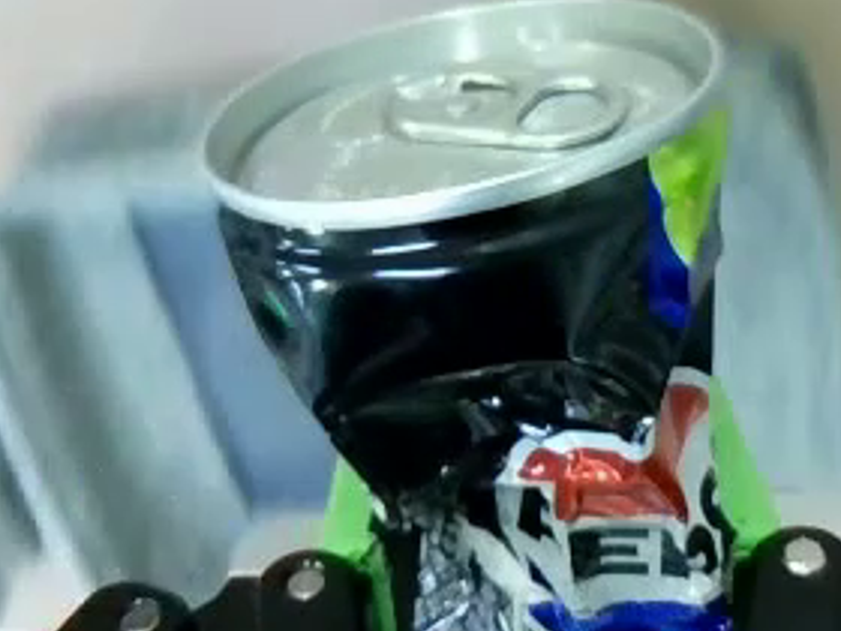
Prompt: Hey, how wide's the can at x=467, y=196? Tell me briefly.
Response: The can at x=467, y=196 measures 5.4 cm across.

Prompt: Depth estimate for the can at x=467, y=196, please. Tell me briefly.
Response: Measured from the camera, the can at x=467, y=196 is 10.8 cm away.

